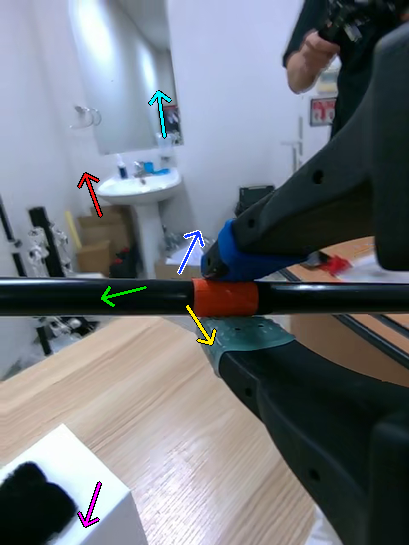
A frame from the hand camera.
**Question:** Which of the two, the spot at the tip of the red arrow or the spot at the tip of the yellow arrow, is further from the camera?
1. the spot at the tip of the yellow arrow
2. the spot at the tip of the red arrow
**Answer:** 2.

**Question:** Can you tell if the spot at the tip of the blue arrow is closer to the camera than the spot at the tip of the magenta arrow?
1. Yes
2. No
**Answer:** 2.

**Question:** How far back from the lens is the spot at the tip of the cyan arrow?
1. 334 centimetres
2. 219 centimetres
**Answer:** 2.

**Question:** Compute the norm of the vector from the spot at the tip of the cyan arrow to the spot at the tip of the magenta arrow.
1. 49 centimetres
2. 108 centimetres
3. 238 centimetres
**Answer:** 3.

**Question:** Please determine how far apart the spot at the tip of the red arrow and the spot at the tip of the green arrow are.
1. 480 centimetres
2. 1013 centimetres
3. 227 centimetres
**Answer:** 3.

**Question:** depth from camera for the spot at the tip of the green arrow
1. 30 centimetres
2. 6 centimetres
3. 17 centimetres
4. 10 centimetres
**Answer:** 4.

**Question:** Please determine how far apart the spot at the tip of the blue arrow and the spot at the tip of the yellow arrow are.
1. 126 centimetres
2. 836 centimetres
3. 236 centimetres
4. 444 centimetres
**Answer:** 3.

